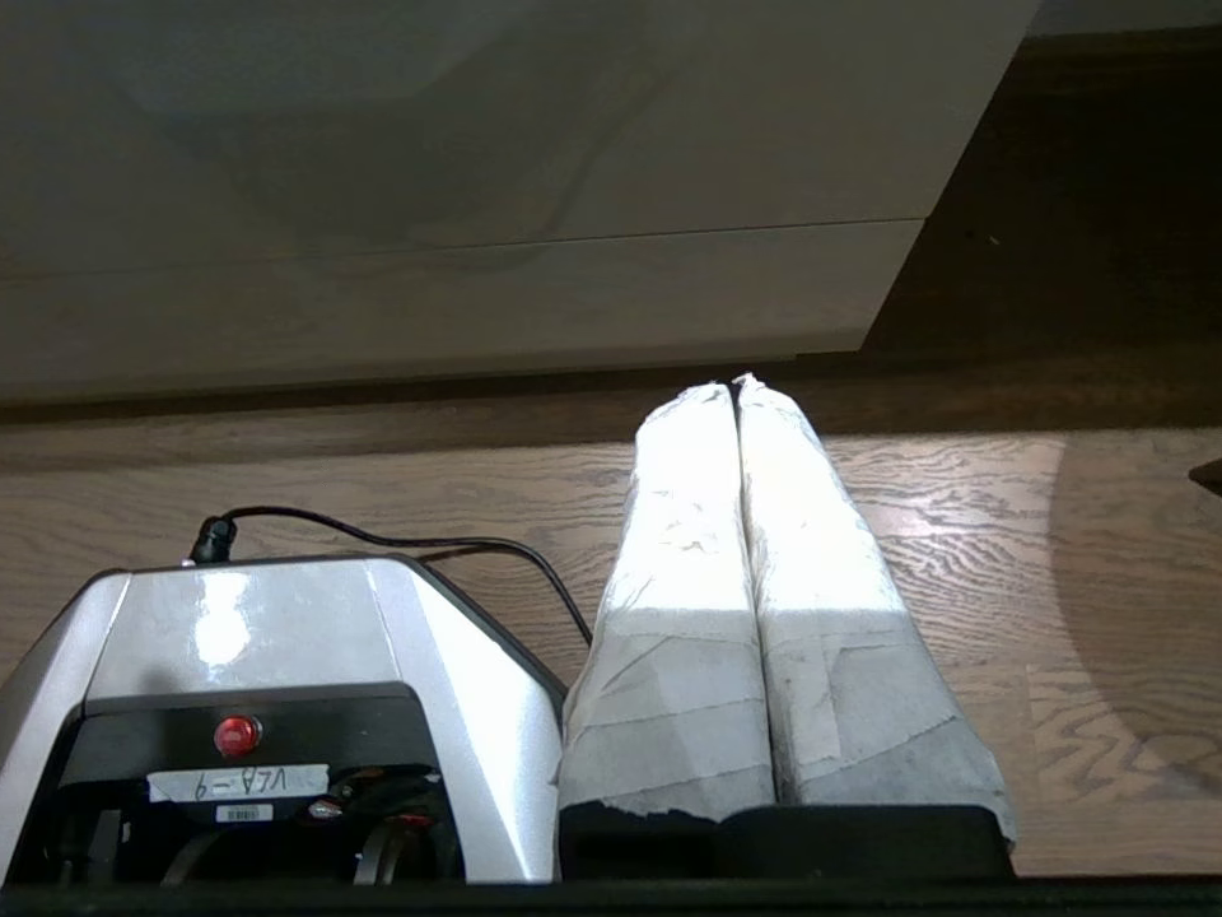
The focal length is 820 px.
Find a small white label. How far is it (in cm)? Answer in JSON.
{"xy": [276, 781], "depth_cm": 59.0}
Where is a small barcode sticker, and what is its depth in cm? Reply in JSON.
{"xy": [231, 813], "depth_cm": 58.8}
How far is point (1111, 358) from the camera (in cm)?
89.3
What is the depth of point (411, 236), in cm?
56.8
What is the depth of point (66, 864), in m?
0.586
